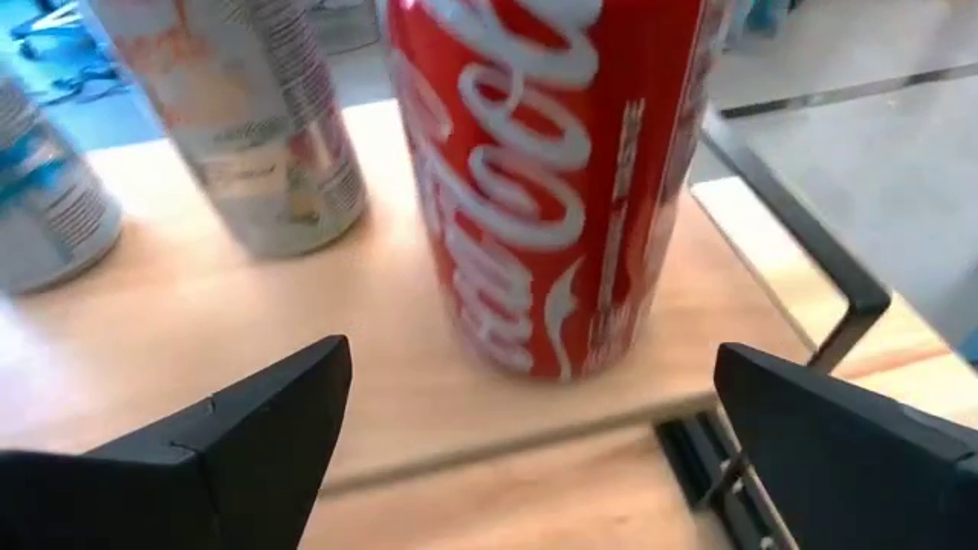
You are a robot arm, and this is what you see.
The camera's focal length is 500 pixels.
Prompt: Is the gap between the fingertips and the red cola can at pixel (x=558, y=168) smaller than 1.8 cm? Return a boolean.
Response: False

